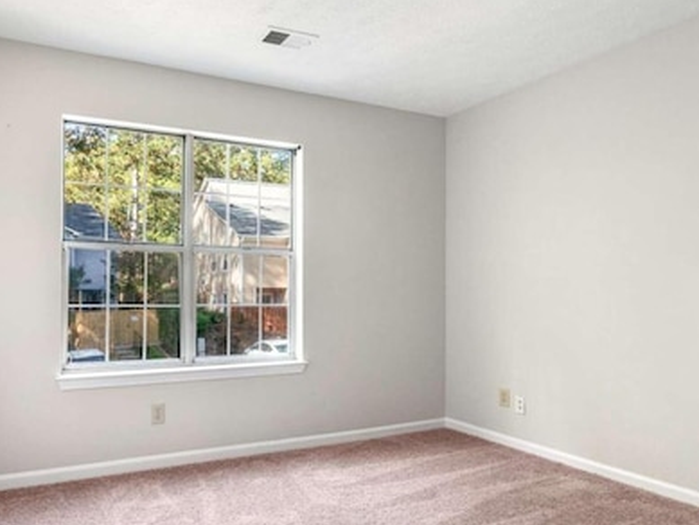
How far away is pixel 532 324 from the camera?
12.7 ft

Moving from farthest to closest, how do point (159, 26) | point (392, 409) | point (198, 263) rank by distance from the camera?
point (392, 409) → point (198, 263) → point (159, 26)

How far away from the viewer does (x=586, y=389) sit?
353 cm

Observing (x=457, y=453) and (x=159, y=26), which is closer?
(x=159, y=26)

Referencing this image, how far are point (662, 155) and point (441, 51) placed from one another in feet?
4.27

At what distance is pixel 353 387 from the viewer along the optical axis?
3991mm

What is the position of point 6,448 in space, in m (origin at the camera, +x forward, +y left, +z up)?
(2.69, 1.86, -1.01)

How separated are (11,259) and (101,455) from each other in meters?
1.22

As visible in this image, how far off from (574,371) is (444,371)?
1.08 meters

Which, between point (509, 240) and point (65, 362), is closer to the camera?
point (65, 362)

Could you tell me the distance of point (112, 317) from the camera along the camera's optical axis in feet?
10.3

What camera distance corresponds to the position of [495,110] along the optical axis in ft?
13.8

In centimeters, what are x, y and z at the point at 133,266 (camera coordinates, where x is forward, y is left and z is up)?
(325, 132, -3)

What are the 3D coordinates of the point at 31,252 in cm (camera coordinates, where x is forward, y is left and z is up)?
(284, 175, 6)

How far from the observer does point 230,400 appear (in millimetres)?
3448

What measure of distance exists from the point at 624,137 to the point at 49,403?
356 cm

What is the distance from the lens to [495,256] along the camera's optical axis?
164 inches

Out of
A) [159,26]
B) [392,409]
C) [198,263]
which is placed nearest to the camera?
[159,26]

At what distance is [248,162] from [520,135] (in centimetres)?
184

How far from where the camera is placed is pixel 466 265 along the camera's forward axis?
4.37 m

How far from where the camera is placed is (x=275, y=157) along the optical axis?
388cm

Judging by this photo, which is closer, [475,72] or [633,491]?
[633,491]

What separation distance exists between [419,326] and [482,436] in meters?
0.91
